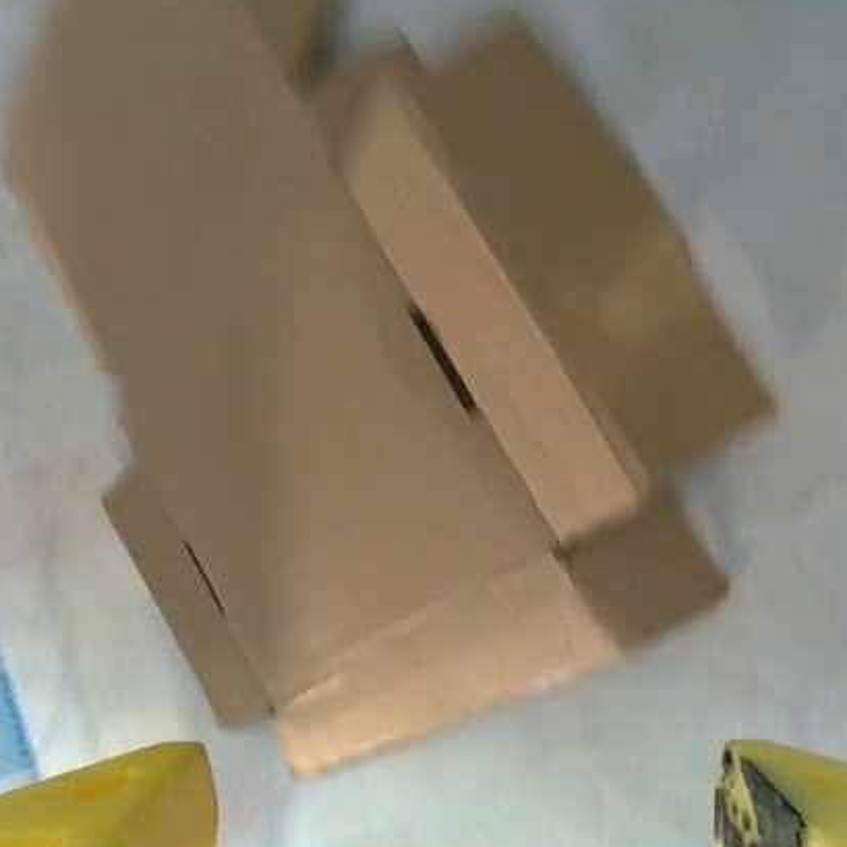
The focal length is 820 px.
- Before I do anything, I need to know how wide the cardboard at pixel (531, 241) is.
- 7.4 cm.
- Give me the range from the camera to the cardboard at pixel (531, 241).
- 22.2 cm.
- what is distance of the brown box at pixel (346, 551) to the camera
- 31.7 cm.
- Can you estimate how long the cardboard at pixel (531, 241) is?
- 13.0 cm.
